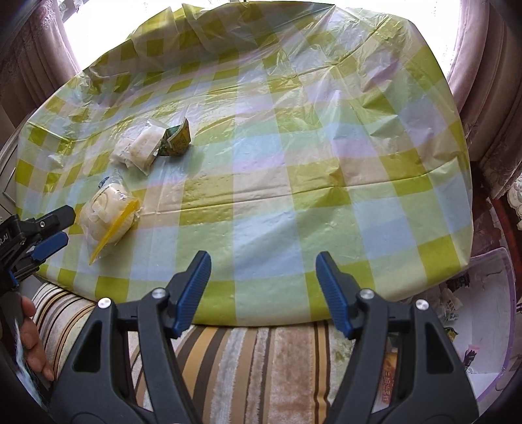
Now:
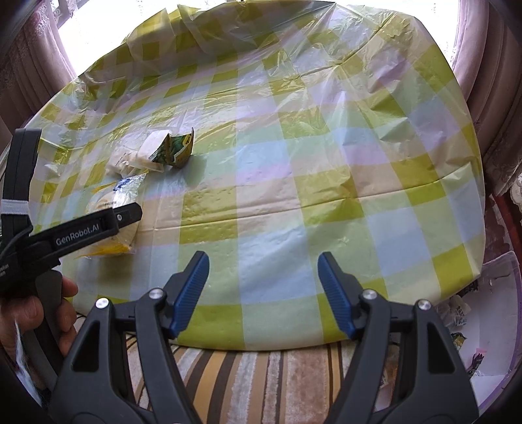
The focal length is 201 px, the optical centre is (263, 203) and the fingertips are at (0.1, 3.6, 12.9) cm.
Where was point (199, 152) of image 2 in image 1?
[199, 144]
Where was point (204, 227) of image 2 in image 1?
[202, 211]
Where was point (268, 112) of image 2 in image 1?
[265, 108]
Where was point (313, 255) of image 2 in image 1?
[302, 237]
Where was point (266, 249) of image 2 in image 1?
[259, 230]
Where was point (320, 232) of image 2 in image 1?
[309, 216]
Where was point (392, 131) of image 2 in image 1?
[382, 127]
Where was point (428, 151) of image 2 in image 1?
[416, 146]
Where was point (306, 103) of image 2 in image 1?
[302, 100]
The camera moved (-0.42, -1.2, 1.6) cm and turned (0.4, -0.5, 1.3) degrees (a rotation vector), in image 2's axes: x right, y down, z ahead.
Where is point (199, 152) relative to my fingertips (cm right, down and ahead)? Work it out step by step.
Same point in image 1: (199, 144)
Lens distortion: small
Corrected for the turn = (199, 144) rotated by (-0.4, 0.5, -1.3) degrees = (200, 147)
Parallax in y = 147 - 152 = -5 px, too small to triangulate
Estimated depth ≈ 22.9 cm
Right of the camera ≈ -7.8 cm
Down from the camera ≈ -6.1 cm
Offset = (right, down, depth) - fingertips = (-7.8, -6.1, 22.9) - (0.1, 3.6, 12.9) = (-7.9, -9.7, 10.0) cm
Is that point where the fingertips would close? no
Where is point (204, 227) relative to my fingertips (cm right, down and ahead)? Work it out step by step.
Same point in image 1: (202, 211)
Lens distortion: too large to triangulate
Estimated depth ≈ 17.6 cm
Right of the camera ≈ -5.4 cm
Down from the camera ≈ 2.2 cm
Offset = (right, down, depth) - fingertips = (-5.4, 2.2, 17.6) - (0.1, 3.6, 12.9) = (-5.5, -1.4, 4.7) cm
Is that point where the fingertips would close? no
